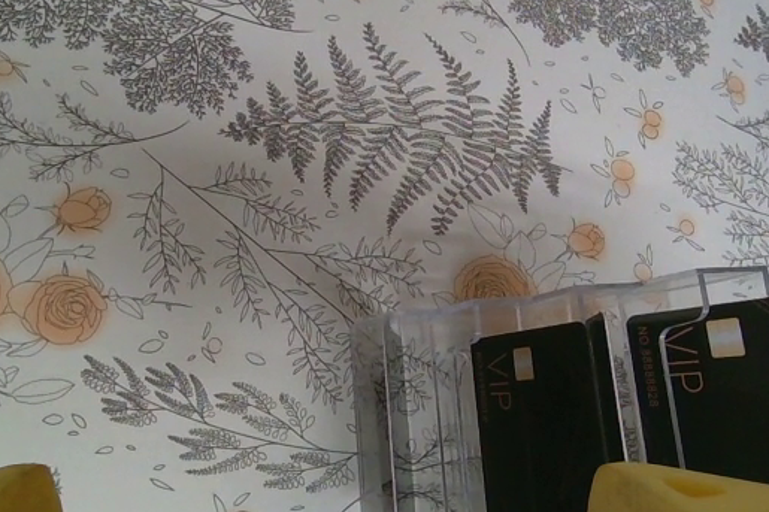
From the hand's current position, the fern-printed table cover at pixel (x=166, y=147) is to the left.
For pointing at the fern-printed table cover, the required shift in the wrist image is up.
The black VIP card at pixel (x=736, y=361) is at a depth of 7 inches.
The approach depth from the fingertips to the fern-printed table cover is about 7 inches.
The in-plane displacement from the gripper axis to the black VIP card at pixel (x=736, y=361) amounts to 4 inches right and 1 inch down.
